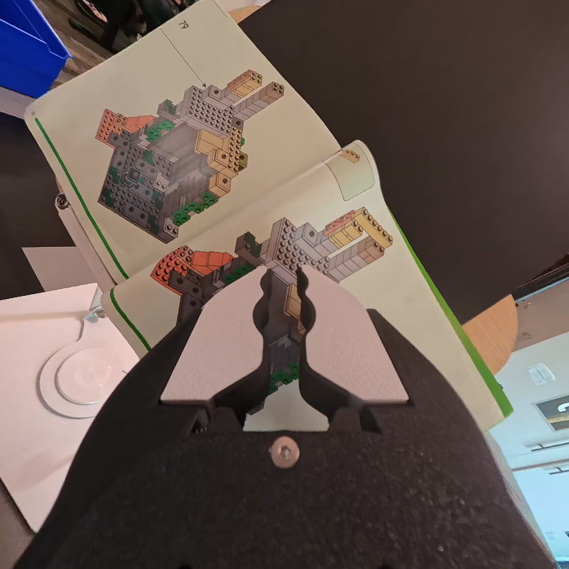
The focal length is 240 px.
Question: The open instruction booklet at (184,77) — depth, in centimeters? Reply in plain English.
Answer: The camera is 18.2 centimeters from the open instruction booklet at (184,77).

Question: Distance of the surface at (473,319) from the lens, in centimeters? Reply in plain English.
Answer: Maybe 15.8 centimeters.

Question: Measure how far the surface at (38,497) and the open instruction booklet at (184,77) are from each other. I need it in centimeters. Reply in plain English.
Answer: About 35.6 centimeters apart.

